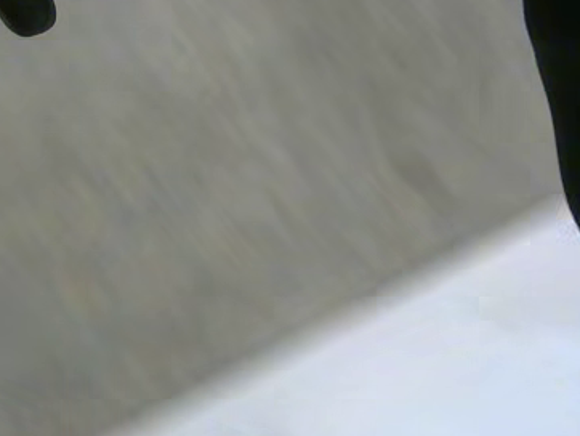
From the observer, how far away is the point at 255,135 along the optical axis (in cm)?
58.7

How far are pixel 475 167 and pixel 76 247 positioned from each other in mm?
398

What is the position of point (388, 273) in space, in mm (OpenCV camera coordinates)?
(98, 55, 639)

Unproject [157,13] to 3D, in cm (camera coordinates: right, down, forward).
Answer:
(-11.9, -18.3, 55.0)

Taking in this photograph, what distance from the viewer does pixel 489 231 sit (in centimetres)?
66.0

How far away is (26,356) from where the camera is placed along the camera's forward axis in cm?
56.5

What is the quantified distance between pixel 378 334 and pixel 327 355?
2.02 inches

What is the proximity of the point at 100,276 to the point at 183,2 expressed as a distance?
0.852 ft

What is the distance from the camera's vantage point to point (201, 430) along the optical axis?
569mm

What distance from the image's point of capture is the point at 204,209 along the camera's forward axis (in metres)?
0.585

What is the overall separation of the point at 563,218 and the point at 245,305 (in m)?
0.336

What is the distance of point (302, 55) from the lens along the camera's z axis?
58.7 cm

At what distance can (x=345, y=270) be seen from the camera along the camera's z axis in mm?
627

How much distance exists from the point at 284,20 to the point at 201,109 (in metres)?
0.115

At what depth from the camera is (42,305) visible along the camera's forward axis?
562 millimetres

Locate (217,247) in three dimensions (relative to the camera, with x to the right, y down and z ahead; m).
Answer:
(-0.069, 0.027, 0.593)

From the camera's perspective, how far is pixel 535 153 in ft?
2.167

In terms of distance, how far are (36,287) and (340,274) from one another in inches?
11.18
